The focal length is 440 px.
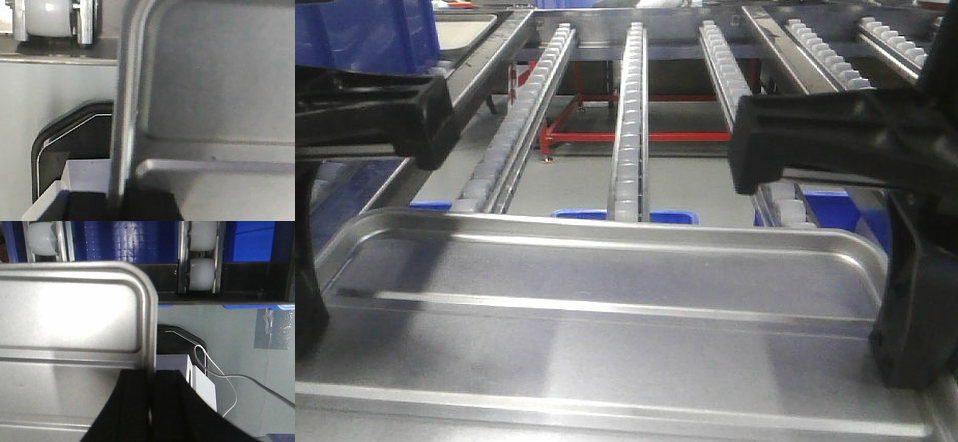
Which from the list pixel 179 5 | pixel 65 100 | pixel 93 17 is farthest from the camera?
pixel 65 100

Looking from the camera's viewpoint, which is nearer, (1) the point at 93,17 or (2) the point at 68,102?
(1) the point at 93,17

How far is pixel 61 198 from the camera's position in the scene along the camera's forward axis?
0.11 meters

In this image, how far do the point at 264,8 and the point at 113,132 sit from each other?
0.05 meters

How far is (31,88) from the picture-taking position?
927 mm

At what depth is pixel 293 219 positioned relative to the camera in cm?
13.3

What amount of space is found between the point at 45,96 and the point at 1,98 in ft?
0.30

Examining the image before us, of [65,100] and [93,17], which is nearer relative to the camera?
[93,17]

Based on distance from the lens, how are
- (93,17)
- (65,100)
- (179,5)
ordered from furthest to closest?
(65,100), (93,17), (179,5)

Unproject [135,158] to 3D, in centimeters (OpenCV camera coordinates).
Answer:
(-0.3, 1.3, 11.7)

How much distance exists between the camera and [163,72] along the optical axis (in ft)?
0.38

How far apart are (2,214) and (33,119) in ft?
0.69

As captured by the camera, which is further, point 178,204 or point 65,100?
point 65,100

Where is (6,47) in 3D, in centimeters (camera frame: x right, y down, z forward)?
(-7.2, -3.2, 22.2)

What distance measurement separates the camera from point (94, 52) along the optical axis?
0.23m

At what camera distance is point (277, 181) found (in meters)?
0.13

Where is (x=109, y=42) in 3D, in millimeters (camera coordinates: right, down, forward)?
(-20, -37, 239)

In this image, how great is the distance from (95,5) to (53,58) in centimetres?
3.6

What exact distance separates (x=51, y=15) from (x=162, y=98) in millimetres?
122

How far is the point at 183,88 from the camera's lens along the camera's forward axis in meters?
0.12

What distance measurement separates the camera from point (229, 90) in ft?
0.39

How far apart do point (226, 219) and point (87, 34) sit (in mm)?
134

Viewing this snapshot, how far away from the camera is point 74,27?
0.732 ft
